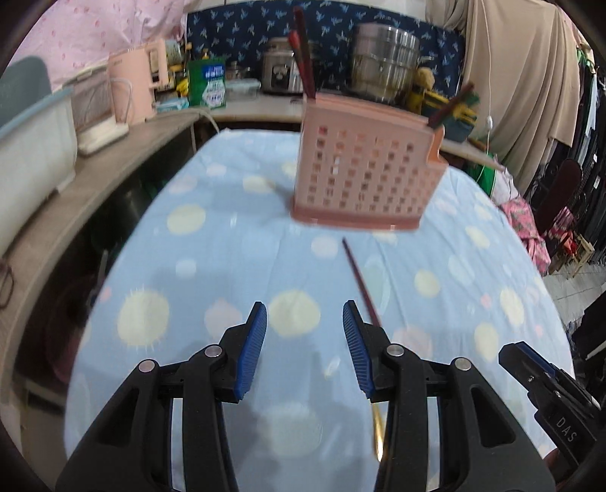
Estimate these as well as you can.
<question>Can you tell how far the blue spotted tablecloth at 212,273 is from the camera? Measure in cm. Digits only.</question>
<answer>21.9</answer>
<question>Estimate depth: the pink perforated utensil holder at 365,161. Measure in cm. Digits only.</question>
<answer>22.5</answer>
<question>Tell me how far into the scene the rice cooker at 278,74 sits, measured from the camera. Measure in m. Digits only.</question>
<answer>0.705</answer>
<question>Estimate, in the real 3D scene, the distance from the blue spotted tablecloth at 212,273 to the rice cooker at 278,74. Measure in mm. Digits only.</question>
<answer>832</answer>
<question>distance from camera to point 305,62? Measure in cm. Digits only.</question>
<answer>18.3</answer>
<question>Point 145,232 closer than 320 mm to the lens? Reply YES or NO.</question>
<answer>YES</answer>
